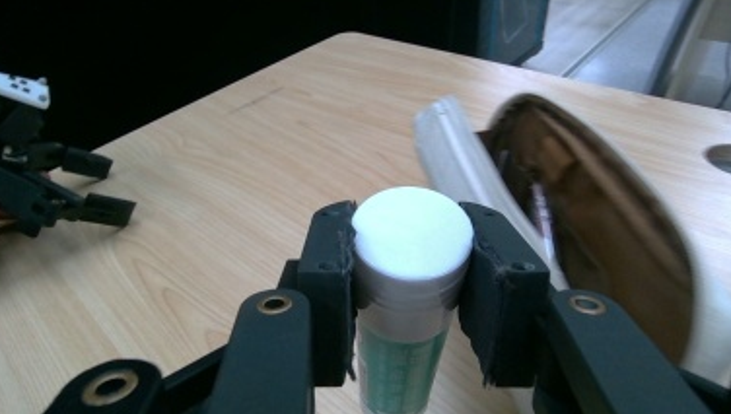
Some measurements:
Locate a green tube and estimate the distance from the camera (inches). (401, 362), 4.3 in
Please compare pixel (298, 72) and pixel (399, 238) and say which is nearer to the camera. pixel (399, 238)
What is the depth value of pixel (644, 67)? 72.8 in
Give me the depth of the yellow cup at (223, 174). yellow cup not visible
